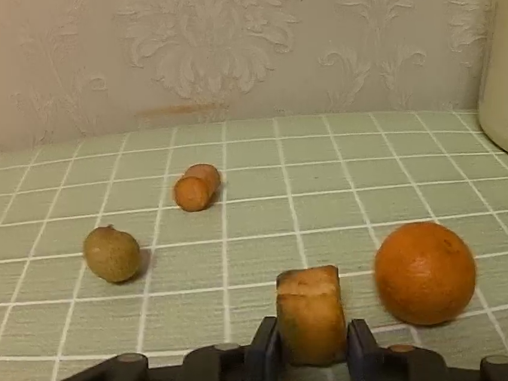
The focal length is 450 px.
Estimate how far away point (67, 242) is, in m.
0.218
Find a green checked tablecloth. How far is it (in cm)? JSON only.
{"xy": [505, 206], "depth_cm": 25.0}
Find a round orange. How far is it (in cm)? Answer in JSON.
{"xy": [425, 274], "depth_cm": 16.2}
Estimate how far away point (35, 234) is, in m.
0.222
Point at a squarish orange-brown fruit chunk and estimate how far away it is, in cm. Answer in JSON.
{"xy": [310, 314], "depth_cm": 13.2}
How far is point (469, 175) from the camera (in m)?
0.276
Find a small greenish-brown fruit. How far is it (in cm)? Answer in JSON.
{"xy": [111, 255], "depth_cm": 18.2}
